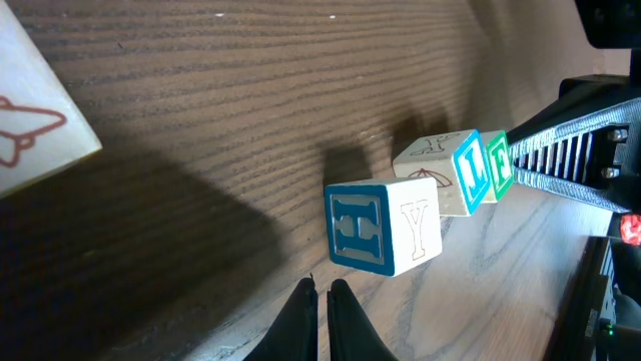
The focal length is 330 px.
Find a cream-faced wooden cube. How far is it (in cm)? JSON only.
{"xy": [444, 156], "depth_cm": 13.3}
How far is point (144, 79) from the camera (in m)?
0.084
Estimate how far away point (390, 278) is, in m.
0.148
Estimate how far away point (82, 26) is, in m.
0.075
